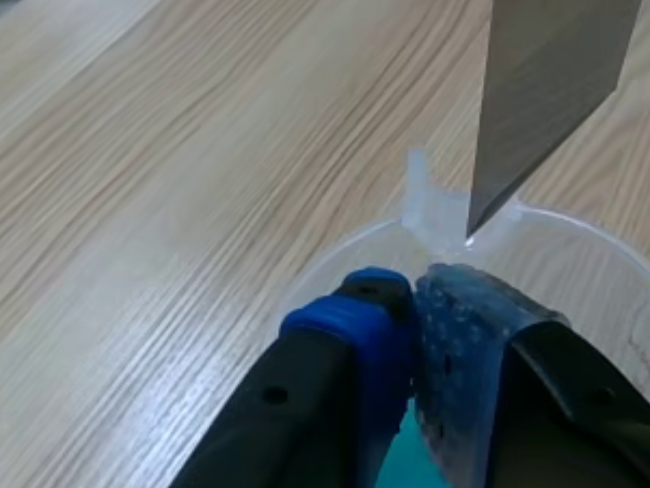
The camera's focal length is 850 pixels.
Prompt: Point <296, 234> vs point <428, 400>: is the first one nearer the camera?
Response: nope

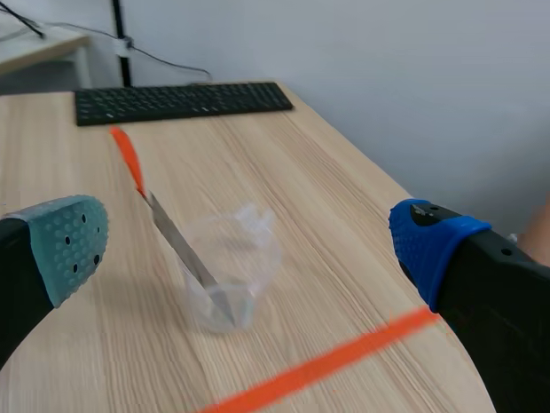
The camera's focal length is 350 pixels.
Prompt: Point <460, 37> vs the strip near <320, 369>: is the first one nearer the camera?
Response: nope

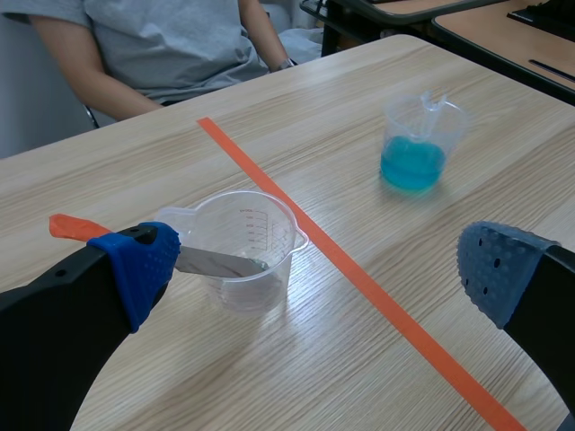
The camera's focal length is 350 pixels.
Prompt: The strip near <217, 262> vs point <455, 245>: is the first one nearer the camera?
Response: yep

